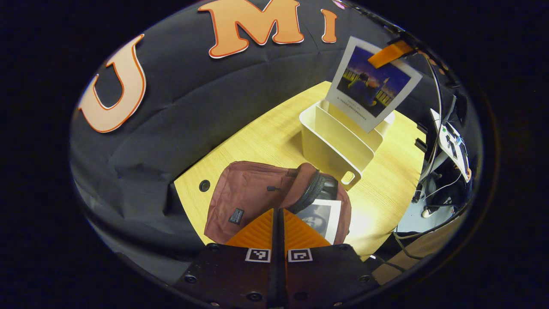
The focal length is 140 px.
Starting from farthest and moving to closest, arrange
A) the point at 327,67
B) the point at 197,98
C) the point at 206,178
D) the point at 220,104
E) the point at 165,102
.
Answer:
the point at 327,67, the point at 206,178, the point at 220,104, the point at 197,98, the point at 165,102

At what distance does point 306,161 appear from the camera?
1.659 feet

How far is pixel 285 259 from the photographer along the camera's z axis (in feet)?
0.208

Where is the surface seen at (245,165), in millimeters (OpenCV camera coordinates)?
(-82, 25, 398)

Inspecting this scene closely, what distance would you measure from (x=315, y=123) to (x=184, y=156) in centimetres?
51.6

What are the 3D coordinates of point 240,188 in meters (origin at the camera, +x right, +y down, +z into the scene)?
(-0.096, 0.102, 0.384)

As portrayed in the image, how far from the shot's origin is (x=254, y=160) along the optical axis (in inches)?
21.25

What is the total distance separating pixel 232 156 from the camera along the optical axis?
566mm

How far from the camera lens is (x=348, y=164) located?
304 millimetres

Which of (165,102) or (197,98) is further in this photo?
(197,98)

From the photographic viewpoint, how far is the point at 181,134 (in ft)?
1.266

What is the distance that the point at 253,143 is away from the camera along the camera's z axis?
58.9 centimetres

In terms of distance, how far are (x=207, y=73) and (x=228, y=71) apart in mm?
72

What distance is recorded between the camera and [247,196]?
0.375 m

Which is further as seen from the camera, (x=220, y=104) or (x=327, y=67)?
(x=327, y=67)

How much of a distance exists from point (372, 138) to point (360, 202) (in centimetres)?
25.1

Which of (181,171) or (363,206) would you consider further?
(181,171)

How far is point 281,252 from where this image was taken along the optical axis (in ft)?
0.233

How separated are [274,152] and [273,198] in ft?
0.766

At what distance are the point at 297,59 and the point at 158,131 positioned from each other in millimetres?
626

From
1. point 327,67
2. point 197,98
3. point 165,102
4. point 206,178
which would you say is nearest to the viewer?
point 165,102

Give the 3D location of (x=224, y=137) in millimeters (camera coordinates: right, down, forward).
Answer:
(-220, -103, 578)

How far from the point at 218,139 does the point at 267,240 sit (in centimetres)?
55.0
